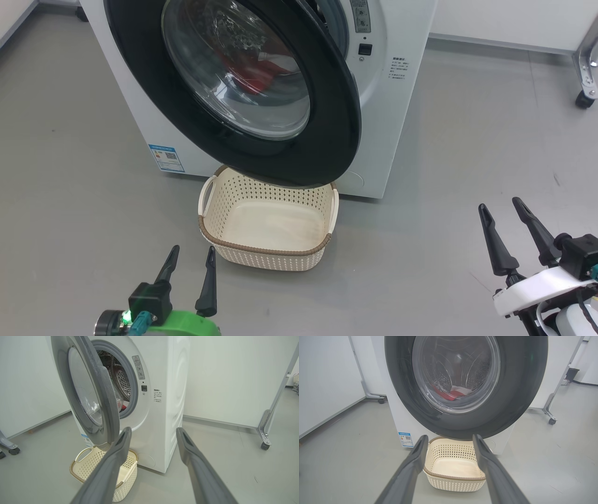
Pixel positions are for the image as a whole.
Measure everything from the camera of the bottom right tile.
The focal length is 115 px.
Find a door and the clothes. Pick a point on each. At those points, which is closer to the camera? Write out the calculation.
Door: pixel (521, 394), depth ≈ 28.2 cm
Clothes: pixel (455, 393), depth ≈ 54.1 cm
Comparison: 28.2 < 54.1
Closer to the camera: door
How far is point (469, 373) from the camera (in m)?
0.490
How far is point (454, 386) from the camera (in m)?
0.537
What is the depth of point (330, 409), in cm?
85.4
